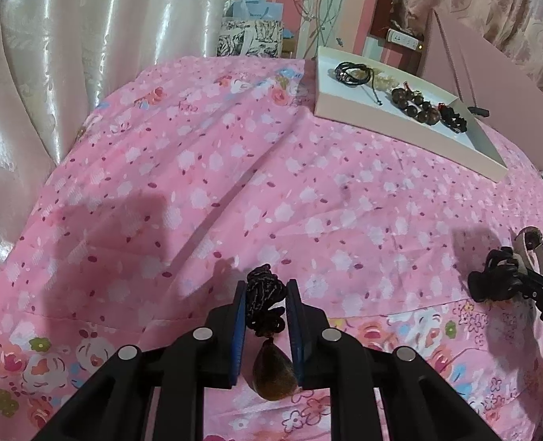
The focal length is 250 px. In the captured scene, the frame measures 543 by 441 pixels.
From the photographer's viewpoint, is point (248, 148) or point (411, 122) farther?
point (411, 122)

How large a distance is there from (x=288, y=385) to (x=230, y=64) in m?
0.423

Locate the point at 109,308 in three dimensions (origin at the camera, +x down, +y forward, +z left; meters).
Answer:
(0.055, 0.122, 0.101)

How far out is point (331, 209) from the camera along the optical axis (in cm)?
19.1

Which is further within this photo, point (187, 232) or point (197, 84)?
point (197, 84)

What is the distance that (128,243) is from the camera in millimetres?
138

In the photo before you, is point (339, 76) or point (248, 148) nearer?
point (248, 148)

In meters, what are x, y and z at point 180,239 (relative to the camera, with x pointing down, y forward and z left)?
(0.013, 0.157, 0.061)

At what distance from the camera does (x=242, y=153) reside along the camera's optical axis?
0.707ft

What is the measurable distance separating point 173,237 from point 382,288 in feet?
0.485

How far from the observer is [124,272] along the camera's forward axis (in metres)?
0.132

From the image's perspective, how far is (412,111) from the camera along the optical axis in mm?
309

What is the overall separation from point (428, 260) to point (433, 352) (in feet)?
0.251

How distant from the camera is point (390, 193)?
213mm

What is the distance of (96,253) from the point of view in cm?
12.2

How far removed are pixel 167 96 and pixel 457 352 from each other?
39.7cm

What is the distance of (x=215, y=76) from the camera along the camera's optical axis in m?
0.301
